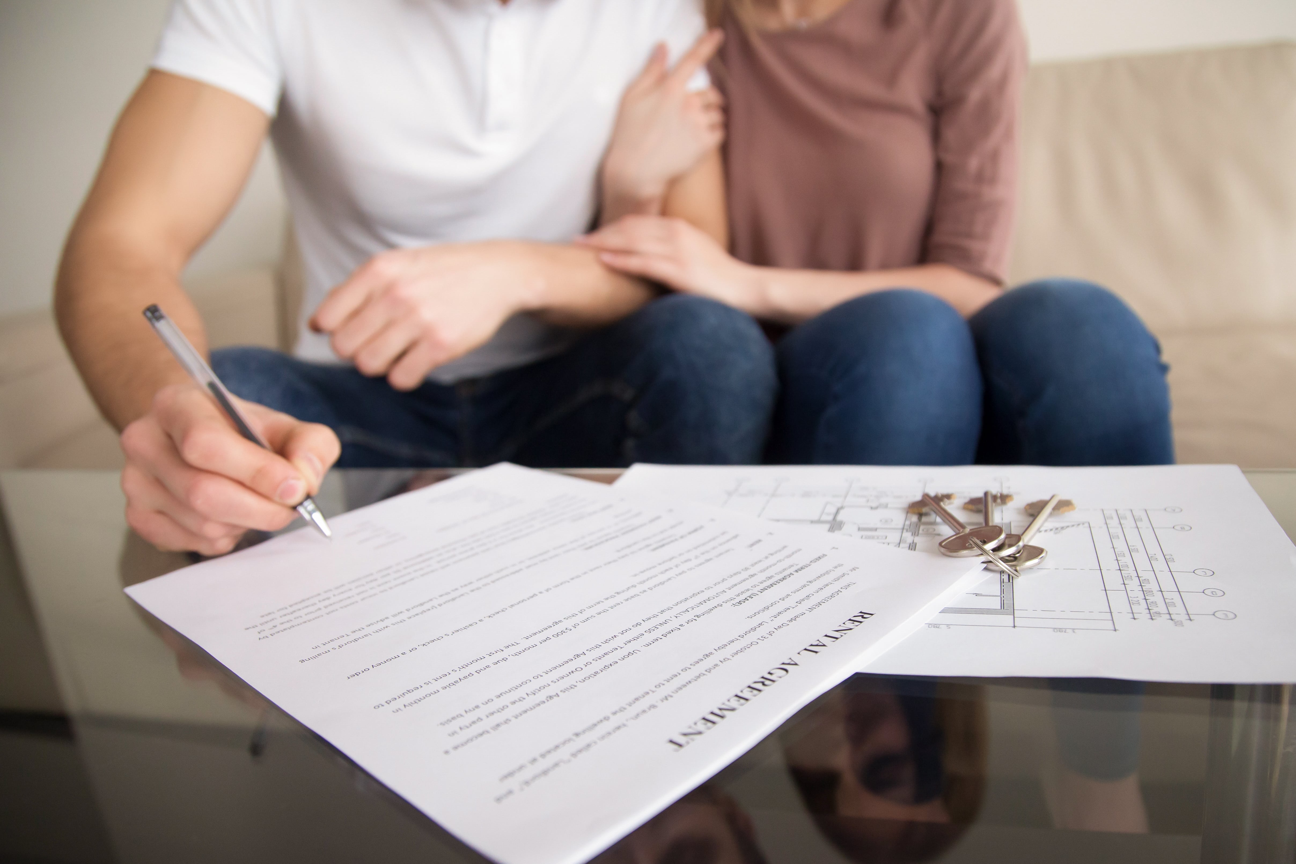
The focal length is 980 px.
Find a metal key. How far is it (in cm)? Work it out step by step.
Position in the image: (964, 534)
Edges: (923, 502), (997, 548)
Apparent size = sqrt((997 - 923)^2 + (548 - 502)^2) = 87 px
Real size: about 3.9 cm
Distance from the camera = focal length * real size / apparent size = 980 * 3.9 / 87 = 43.9 cm
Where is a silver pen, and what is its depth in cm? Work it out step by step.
Position in the image: (219, 394)
Edges: (149, 308), (331, 536)
Apparent size = sqrt((331 - 149)^2 + (536 - 308)^2) = 292 px
Real size: about 14.9 cm
Distance from the camera = focal length * real size / apparent size = 980 * 14.9 / 292 = 50.0 cm
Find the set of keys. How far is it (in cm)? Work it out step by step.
Position in the image: (993, 535)
Edges: (911, 509), (1047, 551)
Apparent size = sqrt((1047 - 911)^2 + (551 - 509)^2) = 142 px
Real size: about 6.3 cm
Distance from the camera = focal length * real size / apparent size = 980 * 6.3 / 142 = 43.5 cm
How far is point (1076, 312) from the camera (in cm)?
68.6
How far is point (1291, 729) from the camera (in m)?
0.334
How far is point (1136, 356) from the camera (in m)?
0.661
